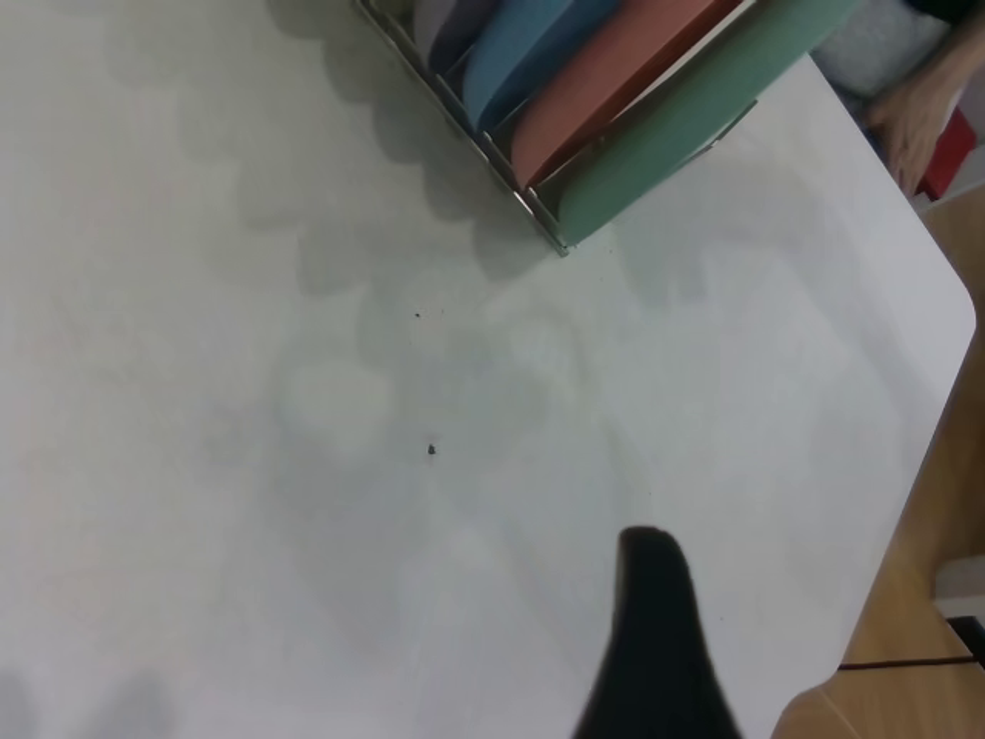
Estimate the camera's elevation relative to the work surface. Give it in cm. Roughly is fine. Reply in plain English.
The camera is at 35 cm.

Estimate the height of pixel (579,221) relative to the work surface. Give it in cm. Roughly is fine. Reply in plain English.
It's 6 cm up.

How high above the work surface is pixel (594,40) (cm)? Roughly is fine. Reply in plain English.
It's 13 cm up.

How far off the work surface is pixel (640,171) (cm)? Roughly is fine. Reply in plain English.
It's 11 cm up.

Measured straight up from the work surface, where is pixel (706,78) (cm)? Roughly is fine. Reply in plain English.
It's 16 cm up.

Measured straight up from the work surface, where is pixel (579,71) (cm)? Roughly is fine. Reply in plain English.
It's 12 cm up.

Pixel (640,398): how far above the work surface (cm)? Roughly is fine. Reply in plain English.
Its height is 0 cm.

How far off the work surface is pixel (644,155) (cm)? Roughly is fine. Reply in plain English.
Its height is 11 cm.

